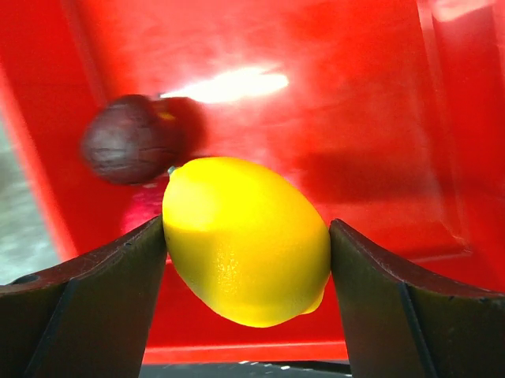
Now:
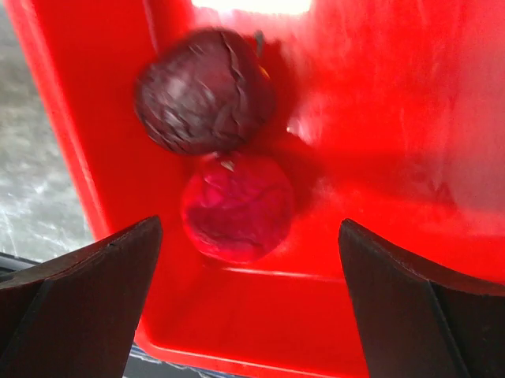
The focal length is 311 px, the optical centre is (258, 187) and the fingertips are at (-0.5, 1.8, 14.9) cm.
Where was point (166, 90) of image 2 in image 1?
[93, 139]
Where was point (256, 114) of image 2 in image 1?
[159, 144]
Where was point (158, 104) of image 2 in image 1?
[89, 148]
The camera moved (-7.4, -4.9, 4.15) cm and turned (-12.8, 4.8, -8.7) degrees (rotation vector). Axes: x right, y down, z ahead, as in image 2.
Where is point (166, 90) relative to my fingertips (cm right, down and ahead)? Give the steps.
In image 1: (93, 139)
Lens distortion: small
With the camera's turn undone = (93, 139) rotated by (12.8, -4.8, 8.7) degrees = (60, 29)
Disparity in x = 60 - 166 = -106 px
Pixels from centre = 60 - 258 = -198 px
Depth = (focal length * move right - pixels from centre * move ahead) / disparity = (311 * (-7.4) - (-198) * 4.15) / (-106) = (-2301.4 - (-821.7)) / (-106) = -1479.7 / (-106) = 14.0 cm
Right of the camera = (x - centre x) * depth / focal length = (166 - 258) * 14.0 / 311 = -4.1 cm
Down from the camera = (y - centre y) * depth / focal length = (90 - 187) * 14.0 / 311 = -4.4 cm
From the fingertips = (right, down, depth) - fingertips = (-4.1, -4.4, 14.0) - (-0.5, 1.8, 14.9) = (-3.6, -6.2, -0.9) cm
Would the fingertips close on that exact spot? no
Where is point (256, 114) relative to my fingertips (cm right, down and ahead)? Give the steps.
In image 1: (159, 144)
Lens distortion: small
With the camera's turn undone = (159, 144) rotated by (12.8, -4.8, 8.7) degrees = (136, 49)
Disparity in x = 136 - 256 = -120 px
Pixels from centre = 136 - 258 = -122 px
Depth = (focal length * move right - pixels from centre * move ahead) / disparity = (311 * (-7.4) - (-122) * 4.15) / (-120) = (-2301.4 - (-506.3)) / (-120) = -1795.1 / (-120) = 15.0 cm
Right of the camera = (x - centre x) * depth / focal length = (256 - 258) * 15.0 / 311 = -0.1 cm
Down from the camera = (y - centre y) * depth / focal length = (114 - 187) * 15.0 / 311 = -3.5 cm
From the fingertips = (right, down, depth) - fingertips = (-0.1, -3.5, 15.0) - (-0.5, 1.8, 14.9) = (0.4, -5.3, 0.1) cm
Would the fingertips close on that exact spot? no
